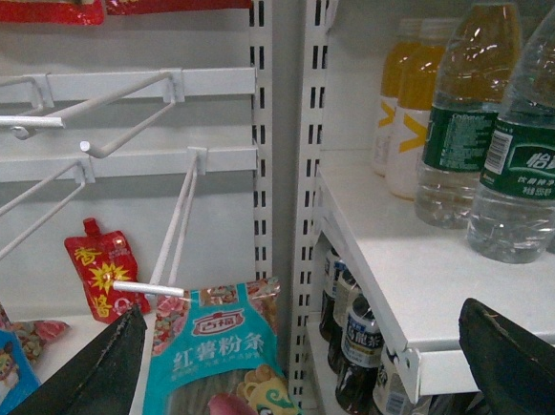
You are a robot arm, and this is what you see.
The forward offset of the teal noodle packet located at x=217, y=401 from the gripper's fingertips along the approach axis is 20.6 centimetres.
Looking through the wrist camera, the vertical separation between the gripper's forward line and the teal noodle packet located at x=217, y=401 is 31.0 centimetres down.
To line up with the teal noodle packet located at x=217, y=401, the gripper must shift left.
